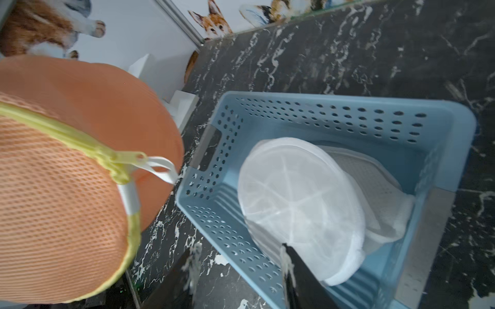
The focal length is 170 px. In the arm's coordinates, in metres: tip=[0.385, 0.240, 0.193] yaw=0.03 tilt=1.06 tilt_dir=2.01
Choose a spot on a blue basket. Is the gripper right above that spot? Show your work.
Blue basket: at (322, 112)
Spot straight below the gripper: (312, 253)
Offset right in the image ≈ 0.044 m
Offset up in the image ≈ 0.158 m
Image right, in the arm's axes = (cos(yaw), sin(yaw)) = (cos(0.03), sin(0.03)) = (1.000, 0.030)
Image up, in the arm's axes = (-sin(yaw), cos(yaw)) = (-0.030, 1.000)
Move = offset right × image right + offset up × image up = 0.044 × (1.000, 0.030) + 0.158 × (-0.030, 1.000) = (0.039, 0.159) m
Target = tip + move = (0.385, 0.240) + (0.039, 0.159) = (0.424, 0.399) m
Distance to move = √(0.039² + 0.159²) = 0.164 m
Lined up (within 0.02 m)? 0.164 ≥ 0.02, so no
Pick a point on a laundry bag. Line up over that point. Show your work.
Laundry bag: at (66, 187)
Spot straight below the gripper: (312, 253)
Offset right in the image ≈ -0.083 m
Offset up in the image ≈ 0.034 m
Image right, in the arm's axes = (cos(yaw), sin(yaw)) = (cos(0.03), sin(0.03)) = (1.000, 0.030)
Image up, in the arm's axes = (-sin(yaw), cos(yaw)) = (-0.030, 1.000)
Move = offset right × image right + offset up × image up = -0.083 × (1.000, 0.030) + 0.034 × (-0.030, 1.000) = (-0.084, 0.032) m
Target = tip + move = (0.385, 0.240) + (-0.084, 0.032) = (0.301, 0.272) m
Distance to move = √((-0.084)² + 0.032²) = 0.090 m
Lined up before the move (within 0.02 m)? 0.090 ≥ 0.02, so no
